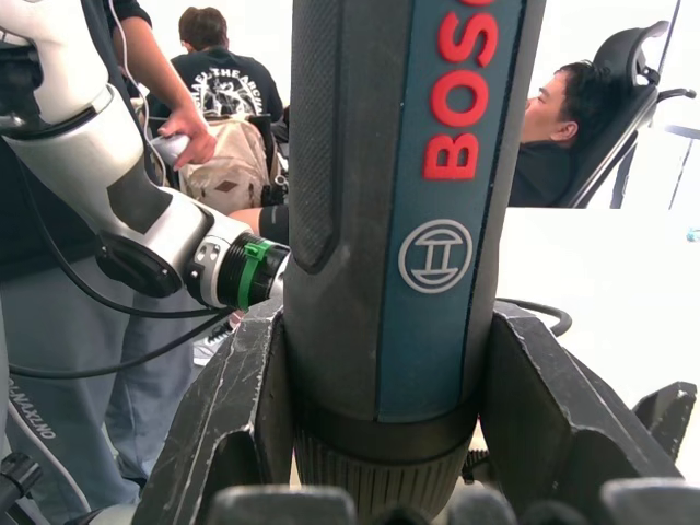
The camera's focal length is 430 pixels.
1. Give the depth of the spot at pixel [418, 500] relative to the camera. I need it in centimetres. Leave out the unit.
8.2
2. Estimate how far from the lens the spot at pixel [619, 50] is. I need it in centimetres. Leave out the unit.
100.5
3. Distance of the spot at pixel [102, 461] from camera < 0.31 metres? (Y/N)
N
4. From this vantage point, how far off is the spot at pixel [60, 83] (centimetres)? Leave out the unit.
22.9
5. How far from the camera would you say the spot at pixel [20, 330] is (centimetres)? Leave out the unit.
51.3
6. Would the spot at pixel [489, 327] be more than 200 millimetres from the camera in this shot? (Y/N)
N
